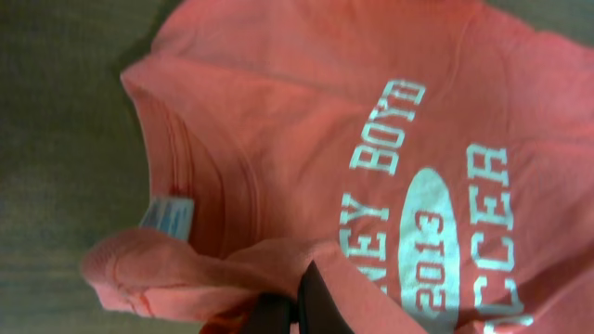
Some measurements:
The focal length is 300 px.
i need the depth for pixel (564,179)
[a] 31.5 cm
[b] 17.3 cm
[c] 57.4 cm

[a]

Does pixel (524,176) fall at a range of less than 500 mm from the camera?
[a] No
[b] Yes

[b]

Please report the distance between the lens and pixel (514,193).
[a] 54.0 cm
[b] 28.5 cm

[b]

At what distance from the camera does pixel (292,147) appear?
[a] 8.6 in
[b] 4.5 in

[a]

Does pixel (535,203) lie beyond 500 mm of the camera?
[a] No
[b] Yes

[a]

